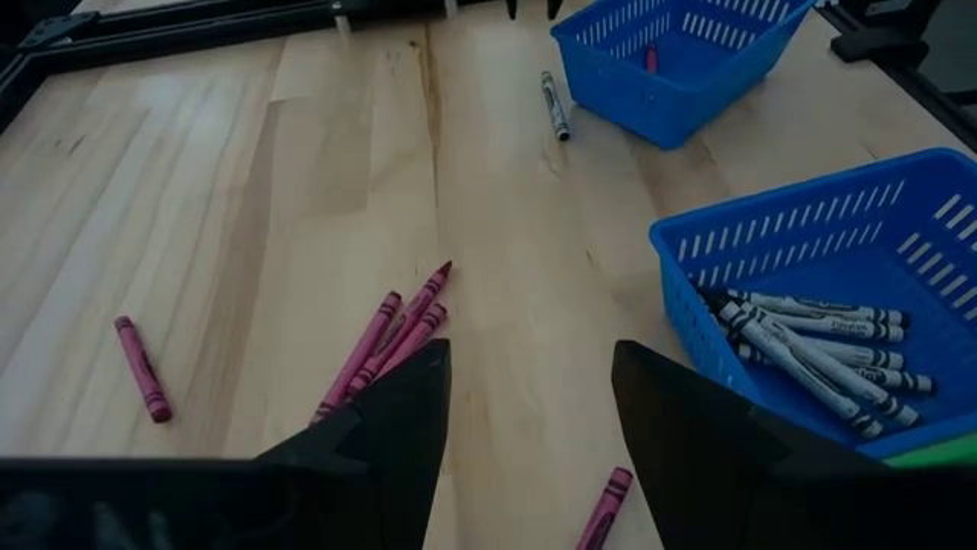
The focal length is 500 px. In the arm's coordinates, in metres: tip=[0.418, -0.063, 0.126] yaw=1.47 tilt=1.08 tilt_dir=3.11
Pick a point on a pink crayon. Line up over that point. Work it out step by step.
Pink crayon: at (354, 365)
Going straight down, the gripper lands at: (551, 525)
Gap right in the picture ≈ -0.094 m
Gap up in the picture ≈ 0.075 m
Picture right, in the arm's axes = (cos(yaw), sin(yaw)) = (cos(1.47), sin(1.47)) = (0.101, 0.995)
Picture up, in the arm's axes = (-sin(yaw), cos(yaw)) = (-0.995, 0.101)
Move = gap right * picture right + gap up * picture up = -0.094 * (0.101, 0.995) + 0.075 * (-0.995, 0.101) = (-0.084, -0.086) m
Goal = tip + move = (0.418, -0.063) + (-0.084, -0.086) = (0.334, -0.149) m
Distance to move = sqrt((-0.084)^2 + (-0.086)^2) = 0.120 m
Already lined up (within 0.02 m)? 0.120 >= 0.02, so no
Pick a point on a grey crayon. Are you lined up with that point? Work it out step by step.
Grey crayon: at (782, 304)
Going straight down, the gripper lands at: (551, 525)
Gap right in the picture ≈ 0.118 m
Gap up in the picture ≈ 0.091 m
Picture right, in the arm's axes = (cos(yaw), sin(yaw)) = (cos(1.47), sin(1.47)) = (0.101, 0.995)
Picture up, in the arm's axes = (-sin(yaw), cos(yaw)) = (-0.995, 0.101)
Move = gap right * picture right + gap up * picture up = 0.118 * (0.101, 0.995) + 0.091 * (-0.995, 0.101) = (-0.079, 0.127) m
Goal = tip + move = (0.418, -0.063) + (-0.079, 0.127) = (0.339, 0.064) m
Distance to move = sqrt((-0.079)^2 + 0.127^2) = 0.150 m
Lined up (within 0.02 m)? 0.150 >= 0.02, so no
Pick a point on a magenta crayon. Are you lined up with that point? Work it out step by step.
Magenta crayon: at (157, 405)
Going straight down, the gripper lands at: (551, 525)
Gap right in the picture ≈ -0.195 m
Gap up in the picture ≈ 0.058 m
Picture right, in the arm's axes = (cos(yaw), sin(yaw)) = (cos(1.47), sin(1.47)) = (0.101, 0.995)
Picture up, in the arm's axes = (-sin(yaw), cos(yaw)) = (-0.995, 0.101)
Move = gap right * picture right + gap up * picture up = -0.195 * (0.101, 0.995) + 0.058 * (-0.995, 0.101) = (-0.077, -0.188) m
Goal = tip + move = (0.418, -0.063) + (-0.077, -0.188) = (0.341, -0.251) m
Distance to move = sqrt((-0.077)^2 + (-0.188)^2) = 0.203 m
Lined up (within 0.02 m)? 0.203 >= 0.02, so no
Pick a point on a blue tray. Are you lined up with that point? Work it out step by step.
Blue tray: at (857, 237)
Going straight down, the gripper lands at: (551, 525)
Gap right in the picture ≈ 0.167 m
Gap up in the picture ≈ 0.126 m
Picture right, in the arm's axes = (cos(yaw), sin(yaw)) = (cos(1.47), sin(1.47)) = (0.101, 0.995)
Picture up, in the arm's axes = (-sin(yaw), cos(yaw)) = (-0.995, 0.101)
Move = gap right * picture right + gap up * picture up = 0.167 * (0.101, 0.995) + 0.126 * (-0.995, 0.101) = (-0.109, 0.179) m
Goal = tip + move = (0.418, -0.063) + (-0.109, 0.179) = (0.309, 0.116) m
Distance to move = sqrt((-0.109)^2 + 0.179^2) = 0.210 m
Lined up (within 0.02 m)? 0.210 >= 0.02, so no
